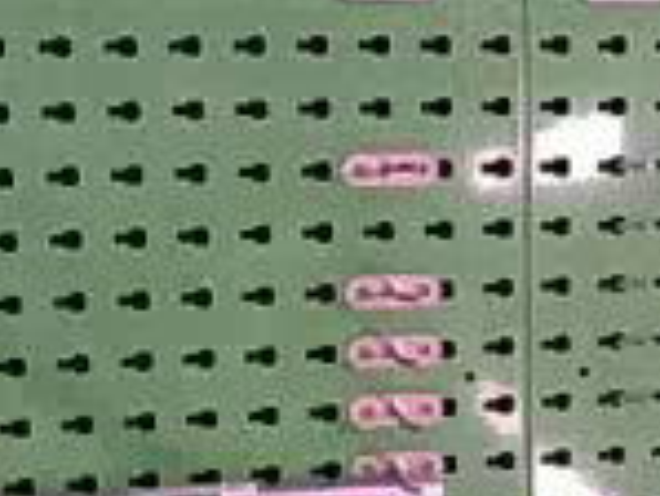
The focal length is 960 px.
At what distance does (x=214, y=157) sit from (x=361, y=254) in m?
0.142

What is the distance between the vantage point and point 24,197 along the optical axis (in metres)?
0.775

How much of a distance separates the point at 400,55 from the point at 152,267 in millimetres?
265

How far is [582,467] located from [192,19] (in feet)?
1.628

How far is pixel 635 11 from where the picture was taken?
2.625ft

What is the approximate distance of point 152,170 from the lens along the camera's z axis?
780 mm

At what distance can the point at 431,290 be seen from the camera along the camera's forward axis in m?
0.798

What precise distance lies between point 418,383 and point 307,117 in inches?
9.38

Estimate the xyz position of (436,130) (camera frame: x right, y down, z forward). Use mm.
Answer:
(89, -96, 793)

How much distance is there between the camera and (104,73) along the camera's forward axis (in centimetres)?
77.5

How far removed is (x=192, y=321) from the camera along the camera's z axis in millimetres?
786

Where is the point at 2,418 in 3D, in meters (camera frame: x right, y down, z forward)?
(-0.263, 0.139, 0.780)

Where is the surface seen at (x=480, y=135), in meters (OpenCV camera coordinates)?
(0.127, -0.093, 0.796)

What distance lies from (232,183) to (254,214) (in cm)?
3.0

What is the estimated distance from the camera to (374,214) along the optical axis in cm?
79.2

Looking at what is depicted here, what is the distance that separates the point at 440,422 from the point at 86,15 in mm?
435

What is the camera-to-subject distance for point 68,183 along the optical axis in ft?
2.594

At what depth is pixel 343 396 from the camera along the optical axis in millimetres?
796
